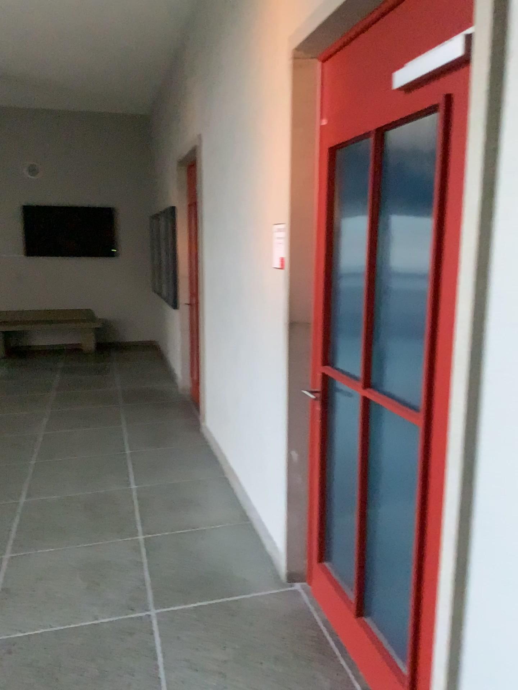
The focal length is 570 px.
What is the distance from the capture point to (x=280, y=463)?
294cm

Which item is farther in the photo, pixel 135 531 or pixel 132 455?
pixel 132 455

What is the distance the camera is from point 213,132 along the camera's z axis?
4328mm

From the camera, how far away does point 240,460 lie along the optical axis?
3754mm

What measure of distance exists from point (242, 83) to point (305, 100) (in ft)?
3.63

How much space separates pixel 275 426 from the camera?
2.98 meters

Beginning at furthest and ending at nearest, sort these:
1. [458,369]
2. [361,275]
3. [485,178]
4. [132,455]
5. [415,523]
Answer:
[132,455], [361,275], [415,523], [458,369], [485,178]

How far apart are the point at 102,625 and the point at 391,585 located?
4.02 feet

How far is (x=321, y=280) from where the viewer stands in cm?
244

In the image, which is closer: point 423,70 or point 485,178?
point 485,178

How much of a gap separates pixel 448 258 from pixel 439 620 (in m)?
0.94

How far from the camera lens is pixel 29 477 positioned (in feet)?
13.0

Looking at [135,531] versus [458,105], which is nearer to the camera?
[458,105]

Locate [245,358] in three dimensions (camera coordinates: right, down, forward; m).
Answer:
(-0.08, 0.13, 3.57)

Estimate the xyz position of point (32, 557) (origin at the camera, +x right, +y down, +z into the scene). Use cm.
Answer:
(-116, 114, 294)

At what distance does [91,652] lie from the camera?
89.4 inches

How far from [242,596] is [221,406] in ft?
6.12

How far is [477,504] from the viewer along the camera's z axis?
1.33 meters

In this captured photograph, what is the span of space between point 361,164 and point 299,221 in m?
0.36

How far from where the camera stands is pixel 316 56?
7.57 ft

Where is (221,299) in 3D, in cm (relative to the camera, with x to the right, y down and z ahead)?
(-27, -28, 426)

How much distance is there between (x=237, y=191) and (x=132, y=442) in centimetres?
221

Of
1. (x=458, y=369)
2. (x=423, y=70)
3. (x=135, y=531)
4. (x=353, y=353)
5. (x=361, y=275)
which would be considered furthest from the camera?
(x=135, y=531)
